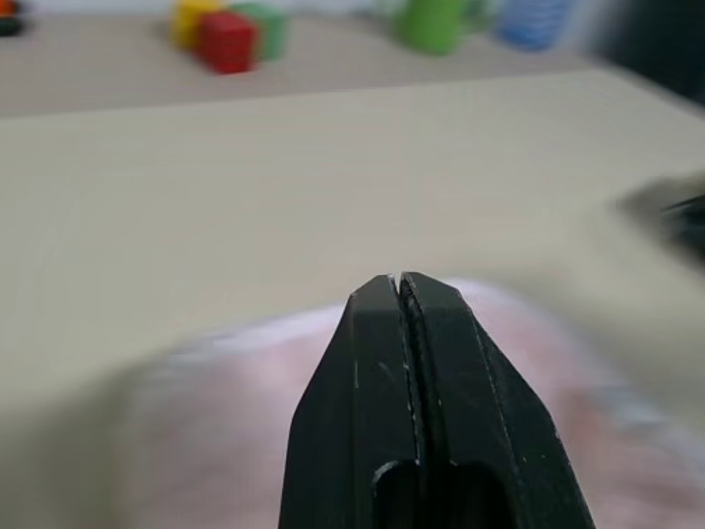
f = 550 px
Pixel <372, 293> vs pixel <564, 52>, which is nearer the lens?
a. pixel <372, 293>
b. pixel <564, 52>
a
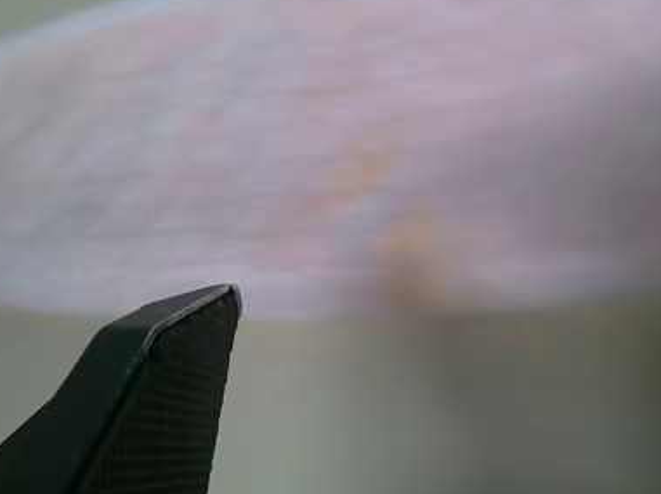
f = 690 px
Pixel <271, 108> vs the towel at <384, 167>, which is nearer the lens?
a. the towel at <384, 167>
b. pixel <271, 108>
a
